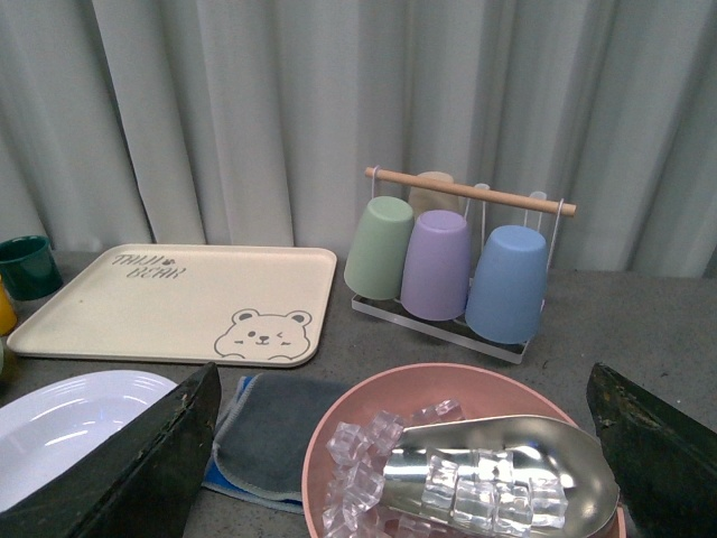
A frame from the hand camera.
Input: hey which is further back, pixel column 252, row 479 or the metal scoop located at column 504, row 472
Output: Pixel column 252, row 479
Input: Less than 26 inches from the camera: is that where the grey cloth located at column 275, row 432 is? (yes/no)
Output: Yes
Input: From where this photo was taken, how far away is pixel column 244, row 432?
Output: 16.4 inches
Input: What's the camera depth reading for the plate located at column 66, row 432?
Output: 16.7 inches
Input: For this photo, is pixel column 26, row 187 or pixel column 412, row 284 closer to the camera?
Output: Pixel column 412, row 284
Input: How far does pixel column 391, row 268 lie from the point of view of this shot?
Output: 20.3 inches
